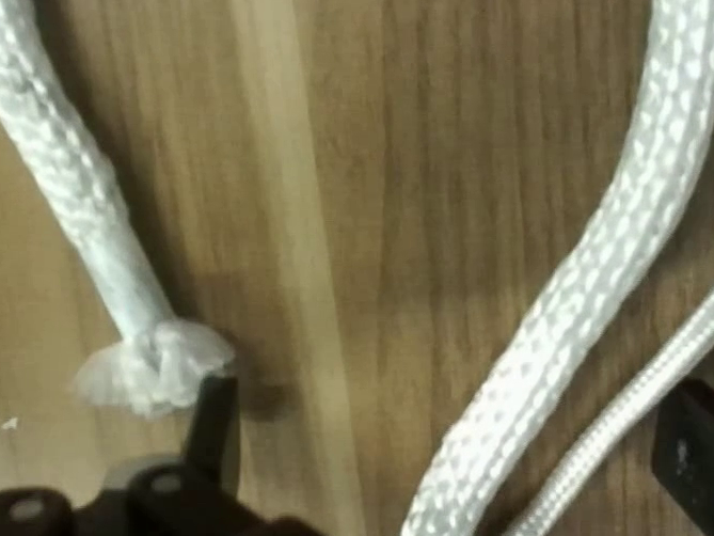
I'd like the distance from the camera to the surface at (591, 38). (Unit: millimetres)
152 mm.
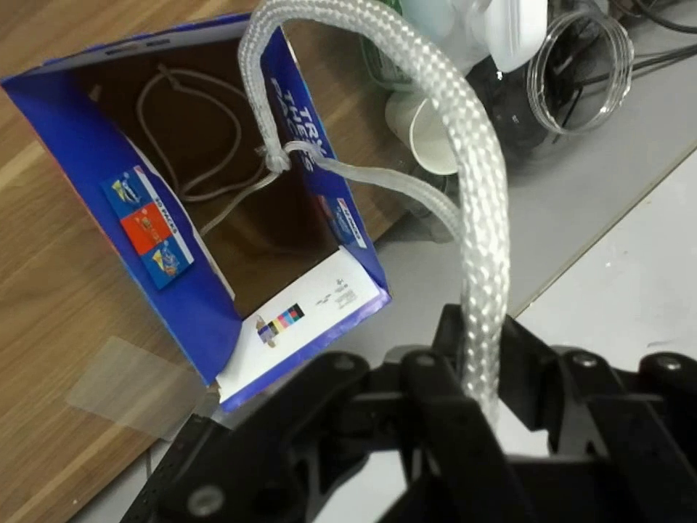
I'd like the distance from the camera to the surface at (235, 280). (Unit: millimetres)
632 mm.
